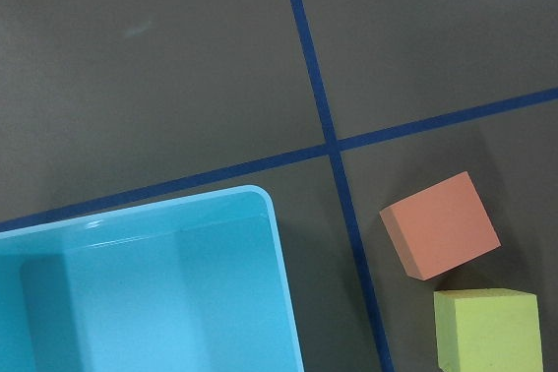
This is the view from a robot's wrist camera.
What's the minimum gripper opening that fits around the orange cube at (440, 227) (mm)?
74 mm.
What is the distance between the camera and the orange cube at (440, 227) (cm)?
33.7 cm.
